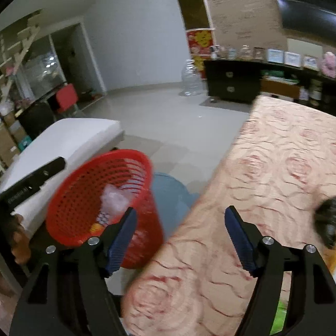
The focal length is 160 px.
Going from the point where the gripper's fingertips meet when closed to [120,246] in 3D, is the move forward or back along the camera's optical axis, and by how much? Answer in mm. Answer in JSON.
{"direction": "back", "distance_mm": 48}

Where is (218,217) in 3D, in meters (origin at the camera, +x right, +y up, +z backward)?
(0.073, -0.073, -0.219)

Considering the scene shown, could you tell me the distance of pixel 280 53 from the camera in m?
0.76

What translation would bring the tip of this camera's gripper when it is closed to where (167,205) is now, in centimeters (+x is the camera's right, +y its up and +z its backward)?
(-1.3, -5.9, -27.1)

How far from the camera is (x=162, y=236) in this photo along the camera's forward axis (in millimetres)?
308

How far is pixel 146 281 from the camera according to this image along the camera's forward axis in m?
0.17

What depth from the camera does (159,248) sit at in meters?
0.29

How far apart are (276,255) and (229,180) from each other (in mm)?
216

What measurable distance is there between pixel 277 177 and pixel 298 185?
0.04 metres

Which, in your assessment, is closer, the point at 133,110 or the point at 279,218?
the point at 279,218

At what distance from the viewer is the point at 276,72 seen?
89.9 cm

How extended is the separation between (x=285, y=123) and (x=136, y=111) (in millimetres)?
1689

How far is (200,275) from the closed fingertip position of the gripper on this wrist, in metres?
0.11

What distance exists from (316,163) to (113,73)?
11.243 ft

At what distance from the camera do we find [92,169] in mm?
321

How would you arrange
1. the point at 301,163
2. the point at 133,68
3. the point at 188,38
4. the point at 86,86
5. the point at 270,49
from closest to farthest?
the point at 301,163
the point at 270,49
the point at 188,38
the point at 133,68
the point at 86,86

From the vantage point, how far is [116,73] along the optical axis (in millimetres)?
2654

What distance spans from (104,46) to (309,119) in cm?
340.1

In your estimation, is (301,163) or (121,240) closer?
(121,240)

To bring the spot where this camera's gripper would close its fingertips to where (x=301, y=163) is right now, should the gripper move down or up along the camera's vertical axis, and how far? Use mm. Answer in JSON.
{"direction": "up", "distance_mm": 49}

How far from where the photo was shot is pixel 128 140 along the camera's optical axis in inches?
52.44

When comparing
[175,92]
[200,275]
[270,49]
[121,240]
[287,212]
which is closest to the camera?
[121,240]

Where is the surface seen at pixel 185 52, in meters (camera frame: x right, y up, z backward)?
(0.188, 1.455, -1.627)

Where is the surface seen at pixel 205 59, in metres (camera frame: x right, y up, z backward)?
(0.406, 1.278, -1.516)

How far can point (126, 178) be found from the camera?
33.7 centimetres

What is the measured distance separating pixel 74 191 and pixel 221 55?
1.51 meters

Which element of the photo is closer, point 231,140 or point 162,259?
point 162,259
